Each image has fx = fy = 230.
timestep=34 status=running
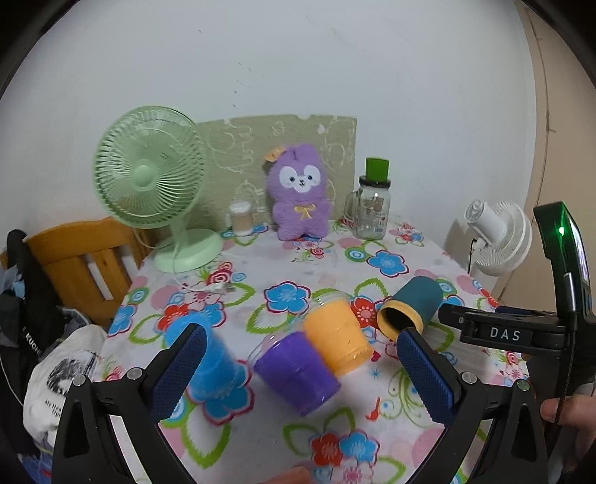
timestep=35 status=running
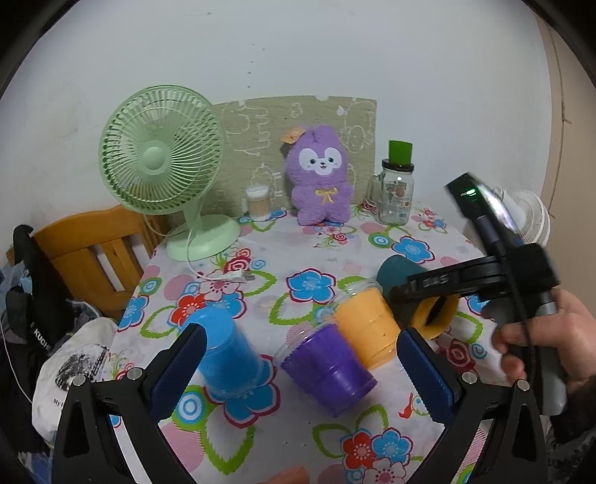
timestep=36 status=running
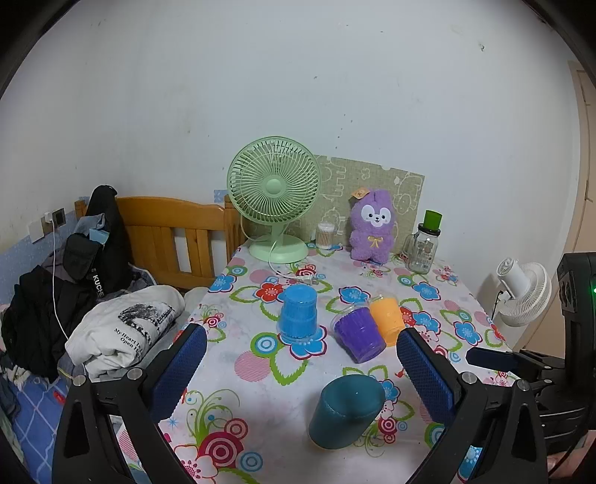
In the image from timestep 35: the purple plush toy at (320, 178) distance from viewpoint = 45 centimetres
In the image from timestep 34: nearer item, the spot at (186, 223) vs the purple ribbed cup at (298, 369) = The purple ribbed cup at (298, 369)
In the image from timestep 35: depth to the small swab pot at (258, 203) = 51 centimetres
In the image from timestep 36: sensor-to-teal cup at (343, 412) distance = 17 centimetres
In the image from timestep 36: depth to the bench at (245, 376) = 30 centimetres
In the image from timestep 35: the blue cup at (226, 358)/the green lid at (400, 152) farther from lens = The green lid
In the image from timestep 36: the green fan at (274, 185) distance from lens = 49 centimetres
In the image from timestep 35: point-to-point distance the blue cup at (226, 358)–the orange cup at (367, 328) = 14 centimetres
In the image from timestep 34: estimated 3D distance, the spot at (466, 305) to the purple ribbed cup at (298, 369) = 33 centimetres
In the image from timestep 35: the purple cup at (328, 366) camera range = 18 centimetres
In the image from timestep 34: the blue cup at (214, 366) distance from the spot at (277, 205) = 38 centimetres
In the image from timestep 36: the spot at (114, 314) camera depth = 43 centimetres
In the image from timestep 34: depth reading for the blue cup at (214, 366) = 21 centimetres
